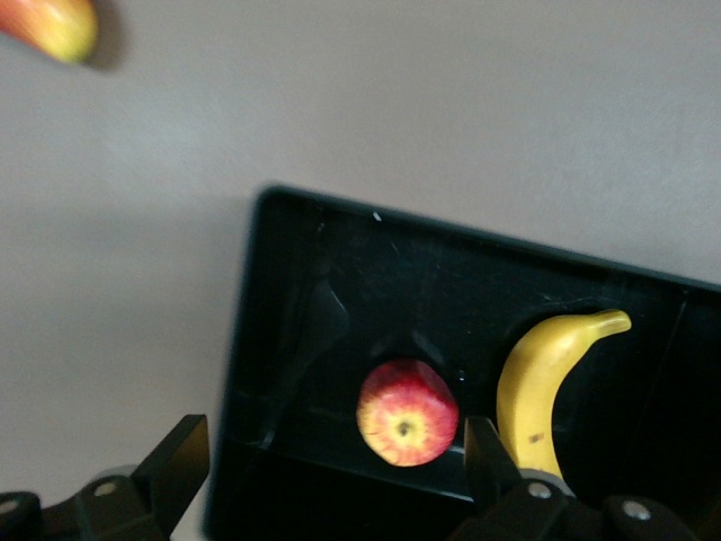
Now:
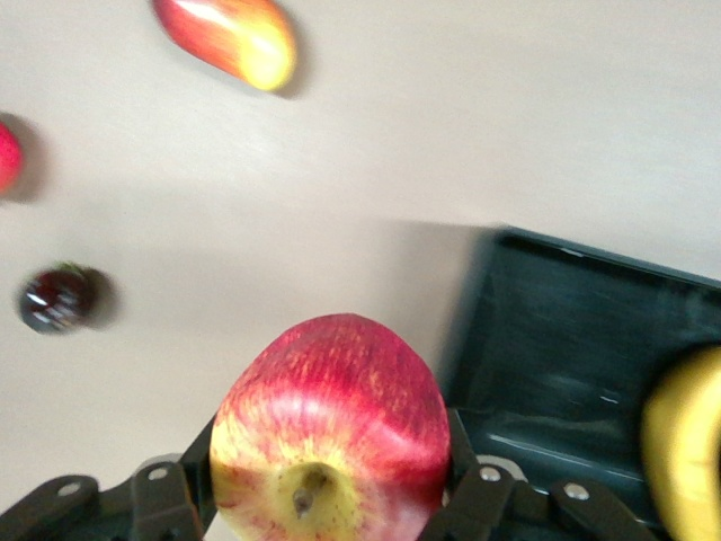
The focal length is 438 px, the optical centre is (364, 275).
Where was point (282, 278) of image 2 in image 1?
[112, 265]
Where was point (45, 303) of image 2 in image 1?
out of view
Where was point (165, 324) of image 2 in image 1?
out of view
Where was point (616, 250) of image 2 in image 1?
[449, 220]
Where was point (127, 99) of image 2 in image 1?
out of view
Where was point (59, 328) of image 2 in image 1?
out of view
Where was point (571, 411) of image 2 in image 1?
hidden
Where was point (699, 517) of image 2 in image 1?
hidden
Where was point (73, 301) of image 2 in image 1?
out of view
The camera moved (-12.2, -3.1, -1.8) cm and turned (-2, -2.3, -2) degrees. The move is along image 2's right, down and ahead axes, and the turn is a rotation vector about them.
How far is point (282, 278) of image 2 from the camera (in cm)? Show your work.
Match in image 1: (112, 265)
Lens distortion: small
Corrected for the turn = (112, 265) rotated by (2, 2.3, 2) degrees = (135, 242)
Shift in x = 135 − 282 = -147 px
Pixels from centre = 135 − 364 = -229 px
Depth = (focal length × move right − pixels from centre × move ahead) / shift = (438 × (-12.2) − (-229) × (-1.8)) / (-147) = (-5343.6 − 412.2) / (-147) = -5755.8 / (-147) = 39.2 cm
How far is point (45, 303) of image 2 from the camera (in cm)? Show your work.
Match in image 1: out of view, so can't triangulate
Estimated depth ≈ 37.0 cm
